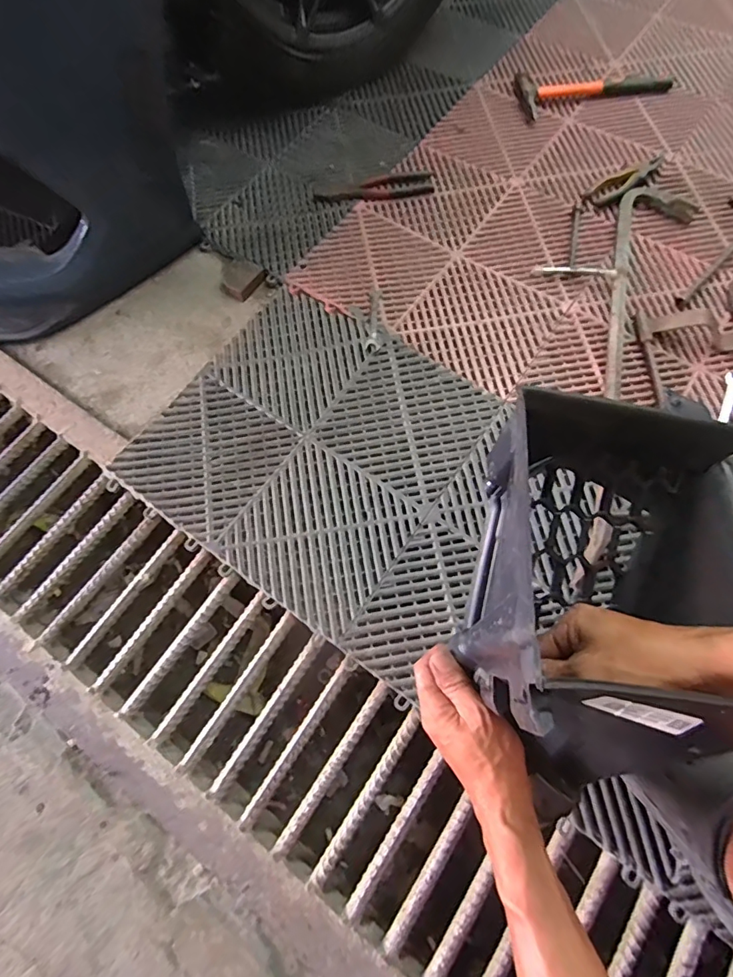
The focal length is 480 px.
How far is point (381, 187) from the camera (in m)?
0.840
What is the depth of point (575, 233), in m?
0.773
